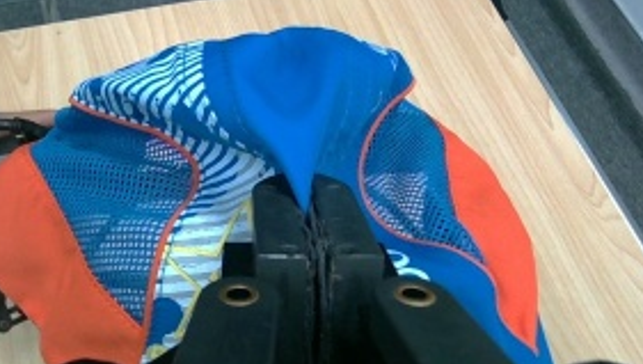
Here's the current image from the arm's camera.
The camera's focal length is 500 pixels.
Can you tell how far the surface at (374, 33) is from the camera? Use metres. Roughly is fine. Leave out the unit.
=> 0.51
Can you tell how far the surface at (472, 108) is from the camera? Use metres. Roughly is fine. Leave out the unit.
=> 0.50
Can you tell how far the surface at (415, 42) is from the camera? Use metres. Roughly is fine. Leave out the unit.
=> 0.51
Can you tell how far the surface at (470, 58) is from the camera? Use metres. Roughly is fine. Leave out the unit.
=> 0.52
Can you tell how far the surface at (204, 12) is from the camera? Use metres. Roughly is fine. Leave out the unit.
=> 0.47
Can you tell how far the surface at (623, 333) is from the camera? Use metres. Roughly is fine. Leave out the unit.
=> 0.44
